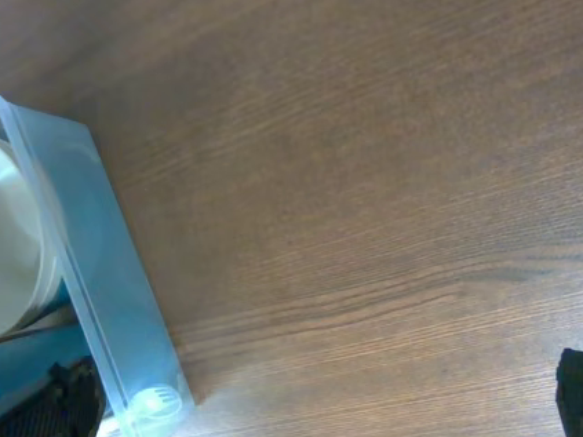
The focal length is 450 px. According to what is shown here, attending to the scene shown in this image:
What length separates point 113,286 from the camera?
1.232 ft

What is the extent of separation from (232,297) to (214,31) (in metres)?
0.231

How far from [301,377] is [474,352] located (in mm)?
144

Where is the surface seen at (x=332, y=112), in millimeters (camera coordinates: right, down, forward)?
(34, -85, 357)

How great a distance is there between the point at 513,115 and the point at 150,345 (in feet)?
1.129

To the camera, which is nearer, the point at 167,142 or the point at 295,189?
the point at 295,189

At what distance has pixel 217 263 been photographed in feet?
1.316

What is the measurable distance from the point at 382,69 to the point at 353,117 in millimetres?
43

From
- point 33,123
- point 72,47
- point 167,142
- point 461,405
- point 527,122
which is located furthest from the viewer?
point 72,47

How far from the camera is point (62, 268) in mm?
335

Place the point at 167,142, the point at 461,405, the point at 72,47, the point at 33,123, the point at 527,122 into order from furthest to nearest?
the point at 72,47, the point at 167,142, the point at 33,123, the point at 461,405, the point at 527,122

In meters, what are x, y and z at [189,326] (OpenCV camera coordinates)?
(-0.092, 0.098, 0.415)

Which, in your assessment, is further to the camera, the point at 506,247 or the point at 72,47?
the point at 72,47

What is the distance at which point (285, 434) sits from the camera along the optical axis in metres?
0.392

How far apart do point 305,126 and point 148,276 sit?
0.203 m

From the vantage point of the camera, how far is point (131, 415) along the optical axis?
1.113 feet

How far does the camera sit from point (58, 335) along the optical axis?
1.159 ft

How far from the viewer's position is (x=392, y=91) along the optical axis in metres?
0.341

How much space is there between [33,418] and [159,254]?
0.346 meters

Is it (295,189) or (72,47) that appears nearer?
(295,189)

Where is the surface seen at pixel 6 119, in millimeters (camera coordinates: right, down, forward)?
(-211, -74, 341)

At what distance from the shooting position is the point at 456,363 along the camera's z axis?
13.36 inches

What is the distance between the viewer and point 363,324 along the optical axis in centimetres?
36.2
